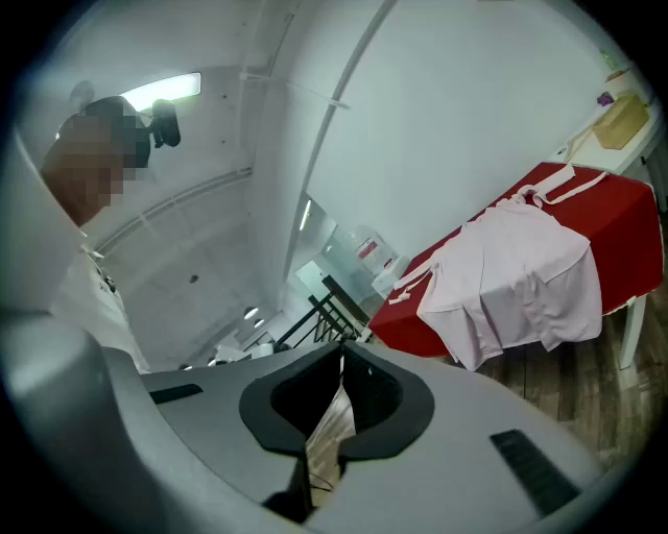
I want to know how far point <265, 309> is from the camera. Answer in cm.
Approx. 539.9 cm
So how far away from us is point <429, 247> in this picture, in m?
Approx. 1.152 m
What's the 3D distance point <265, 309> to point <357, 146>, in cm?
Approx. 583.2 cm
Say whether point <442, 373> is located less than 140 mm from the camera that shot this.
Yes
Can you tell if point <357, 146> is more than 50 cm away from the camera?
Yes
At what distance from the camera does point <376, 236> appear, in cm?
Approx. 137.0 cm
